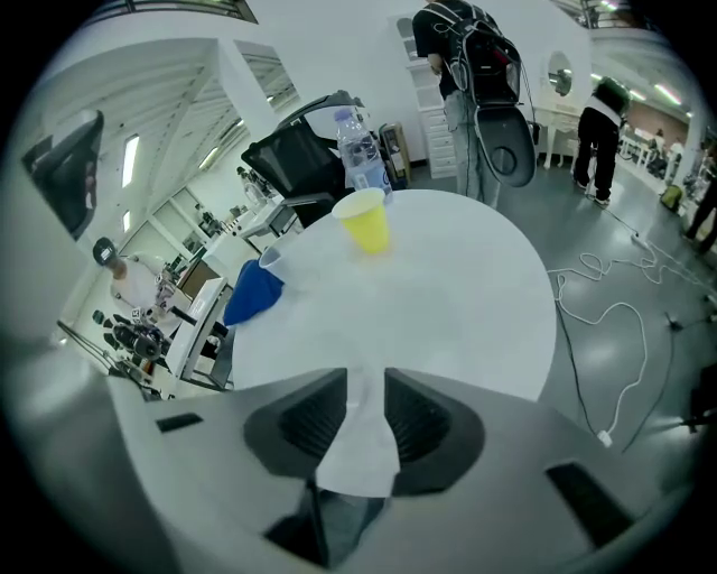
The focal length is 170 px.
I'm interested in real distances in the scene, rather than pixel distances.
spatial distance point (286,287) to point (448,183) ... 76.4 inches
spatial distance point (401,250) to point (216,260) ... 150.4 inches
spatial distance point (233,182) to point (222,306) ... 221.1 inches
which nearer point (233,182) or point (216,260) ... point (216,260)
d_depth(point (448,183), point (258,296)) ... 50.0 inches
